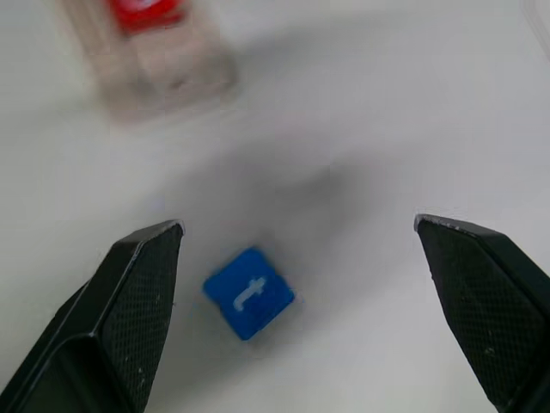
From the lens, point (x=100, y=83) is about 16.8 centimetres away.
Along the camera's viewing axis, point (x=120, y=251) is 7.2 centimetres out.
The direct distance between point (x=491, y=248) and point (x=271, y=311) works out to 9.9 centimetres.
When point (x=491, y=248) and point (x=271, y=311) are compared by camera distance, the farther is point (x=271, y=311).
Of point (x=281, y=199) and point (x=472, y=289), the lower depth value goes to point (x=472, y=289).
